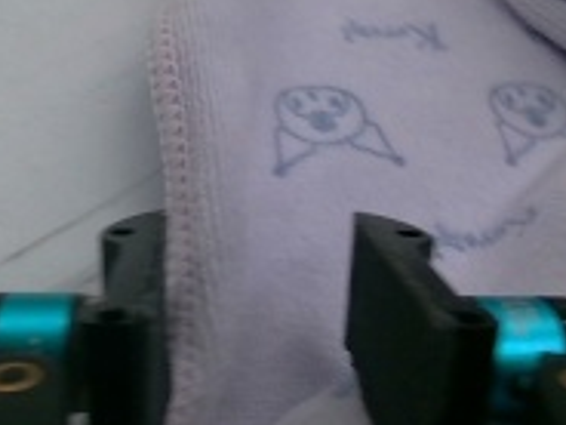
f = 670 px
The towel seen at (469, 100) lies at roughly 16.0 cm from the camera.
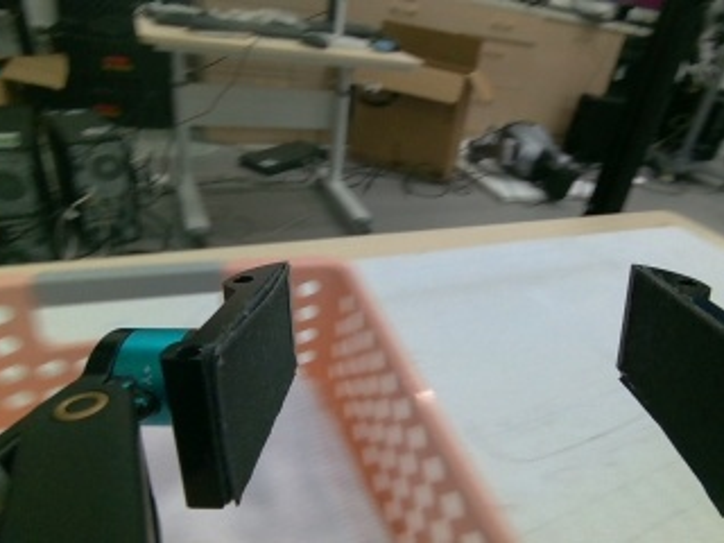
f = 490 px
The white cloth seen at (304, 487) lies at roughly 24.4 cm from the camera.
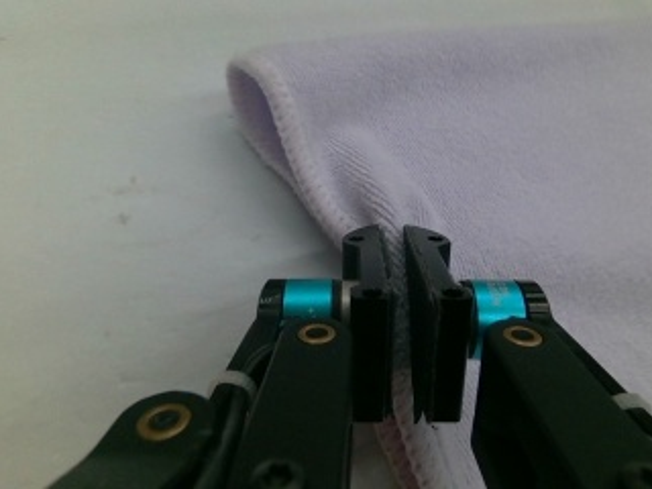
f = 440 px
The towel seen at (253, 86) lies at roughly 11.0 cm from the camera.
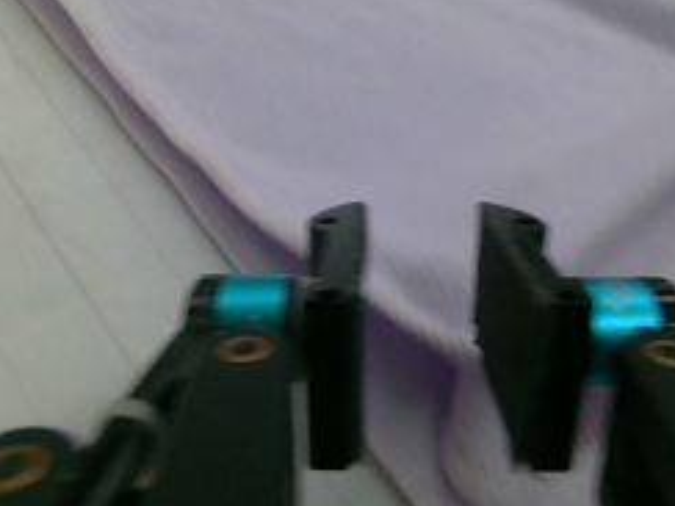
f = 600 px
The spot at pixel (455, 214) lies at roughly 17.4 cm from the camera.
